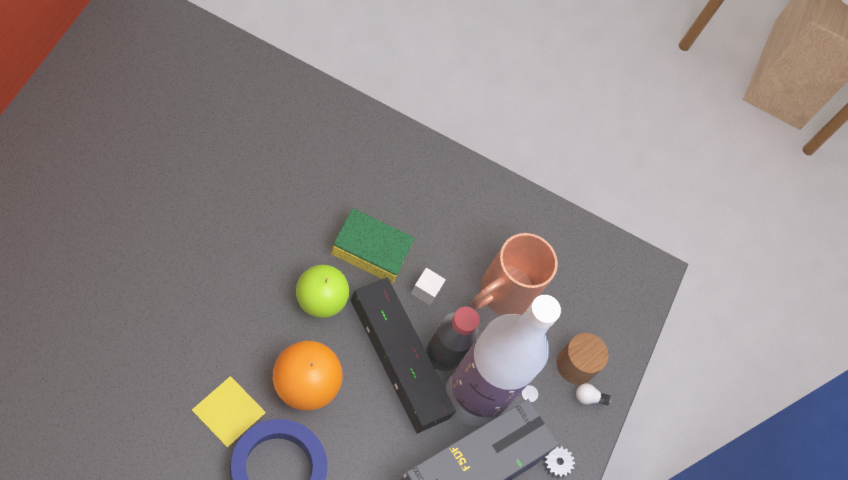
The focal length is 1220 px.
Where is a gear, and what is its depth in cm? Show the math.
Position in the image: (563, 460)
Edges: (547, 473), (571, 453)
Size in pixels = sqrt((571 - 547)^2 + (473 - 453)^2) = 31 px
Actual size ≈ 4.0 cm
Depth = focal length * actual size / size in pixels = 1220 * 4.0 / 31 = 157.4 cm
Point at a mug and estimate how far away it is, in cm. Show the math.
Position in the image: (524, 267)
Edges: (495, 311), (542, 239)
Size in pixels = sqrt((542 - 495)^2 + (311 - 239)^2) = 86 px
Actual size ≈ 11.1 cm
Depth = focal length * actual size / size in pixels = 1220 * 11.1 / 86 = 157.5 cm
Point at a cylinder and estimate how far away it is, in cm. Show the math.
Position in the image: (582, 358)
Edges: (563, 377), (601, 340)
Size in pixels = sqrt((601 - 563)^2 + (377 - 340)^2) = 53 px
Actual size ≈ 6.6 cm
Depth = focal length * actual size / size in pixels = 1220 * 6.6 / 53 = 151.9 cm
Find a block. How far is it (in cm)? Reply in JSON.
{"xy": [428, 286], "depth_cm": 151.4}
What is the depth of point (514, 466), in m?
1.373
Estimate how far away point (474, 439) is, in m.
1.377
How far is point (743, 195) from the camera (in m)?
2.768
